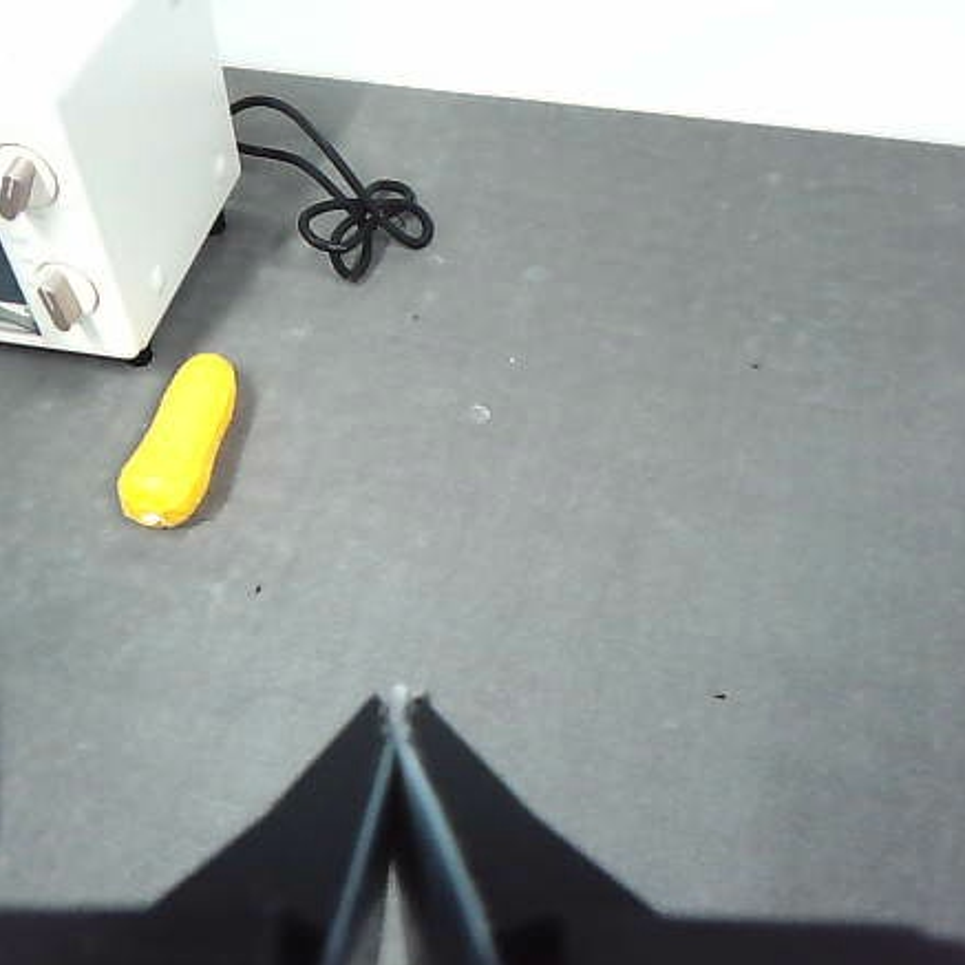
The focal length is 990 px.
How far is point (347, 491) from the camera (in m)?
0.582
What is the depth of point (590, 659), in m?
0.511
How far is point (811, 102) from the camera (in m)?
0.770
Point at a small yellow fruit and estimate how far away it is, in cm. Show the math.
Pixel: (162, 484)
Edge pixels: (151, 425), (215, 457)
Apparent size = √((215 - 151)² + (457 - 425)²) = 72 px
True size ≈ 4.0 cm
Distance = focal length · true size / apparent size = 990 · 4.0 / 72 = 55.0 cm
